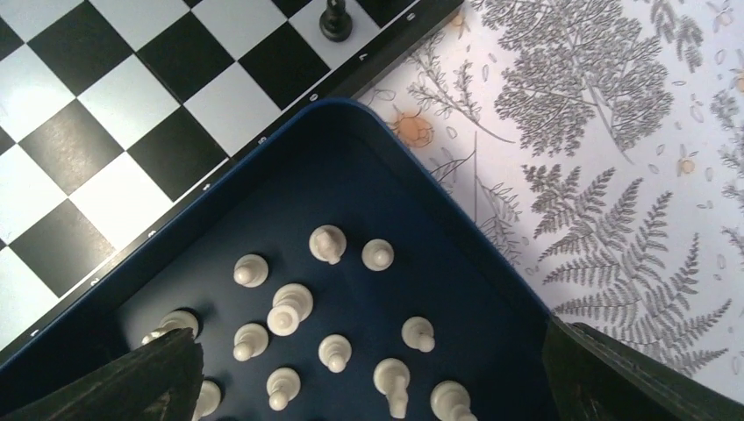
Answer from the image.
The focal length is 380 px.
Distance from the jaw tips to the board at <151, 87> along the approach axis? 10 cm
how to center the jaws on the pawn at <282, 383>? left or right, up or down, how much 5 cm left, 8 cm down
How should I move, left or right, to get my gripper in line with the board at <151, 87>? Left
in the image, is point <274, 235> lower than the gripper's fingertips No
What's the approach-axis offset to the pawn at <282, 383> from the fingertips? 5 cm
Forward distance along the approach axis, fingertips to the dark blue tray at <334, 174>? 11 cm
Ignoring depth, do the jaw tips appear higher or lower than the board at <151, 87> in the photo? Lower
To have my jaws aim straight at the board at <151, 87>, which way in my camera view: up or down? Up
